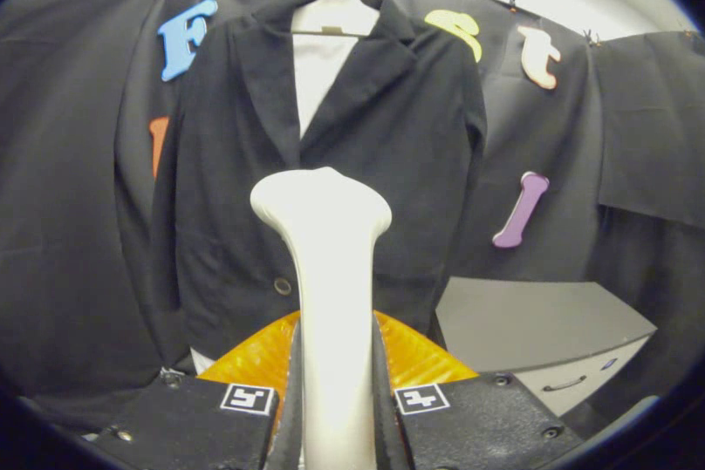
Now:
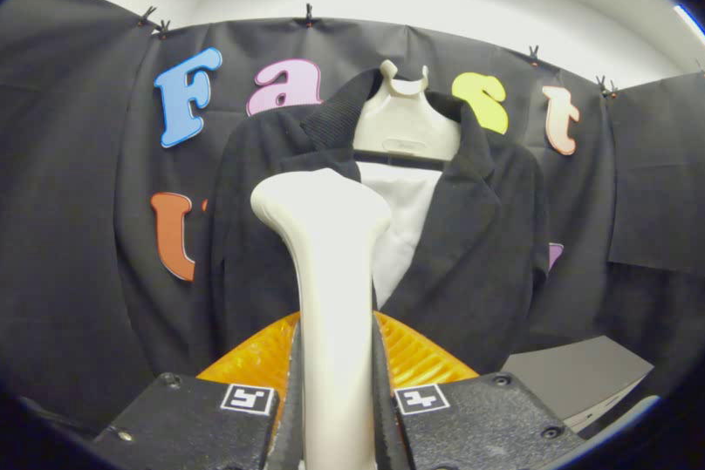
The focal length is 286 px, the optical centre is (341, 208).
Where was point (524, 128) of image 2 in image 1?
[500, 60]
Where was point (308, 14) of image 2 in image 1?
out of view
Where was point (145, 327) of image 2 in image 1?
[135, 252]
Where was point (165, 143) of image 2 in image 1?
[165, 77]
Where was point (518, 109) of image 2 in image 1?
[494, 44]
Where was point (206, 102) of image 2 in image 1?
[202, 41]
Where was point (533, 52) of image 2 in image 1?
[512, 0]
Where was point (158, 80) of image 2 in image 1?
[161, 28]
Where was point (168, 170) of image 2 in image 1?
[167, 99]
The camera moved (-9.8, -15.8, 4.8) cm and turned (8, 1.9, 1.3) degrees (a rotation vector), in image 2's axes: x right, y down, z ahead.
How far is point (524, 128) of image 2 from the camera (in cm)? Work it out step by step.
In image 1: (500, 60)
Lens distortion: too large to triangulate
Depth by eye ≈ 70.1 cm
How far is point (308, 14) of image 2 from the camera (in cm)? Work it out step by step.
In image 1: out of view, so can't triangulate
Depth by eye ≈ 69.8 cm
